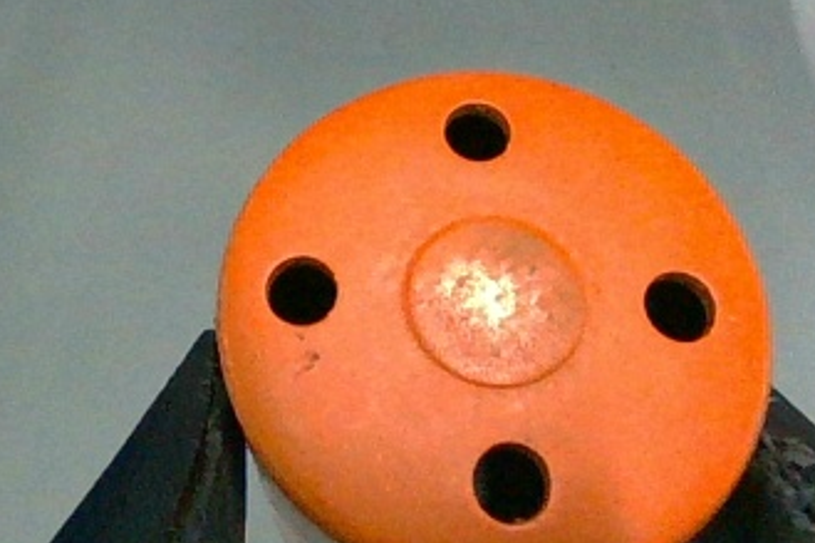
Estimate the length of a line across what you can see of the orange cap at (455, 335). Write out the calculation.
Physical span ≈ 4.2 cm
Endpoints: (219, 335), (766, 335)
Apparent span = 766 − 219 = 547 px
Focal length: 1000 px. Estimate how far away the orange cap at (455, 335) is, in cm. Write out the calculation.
Distance from the camera = focal length × physical span / apparent span = 1000 × 4.2 / 547 = 7.7 cm
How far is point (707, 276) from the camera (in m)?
0.077
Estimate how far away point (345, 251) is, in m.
0.078
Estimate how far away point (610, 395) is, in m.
0.073
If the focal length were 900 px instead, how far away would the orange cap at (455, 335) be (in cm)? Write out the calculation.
Distance from the camera = focal length × physical span / apparent span = 900 × 4.2 / 547 = 6.9 cm
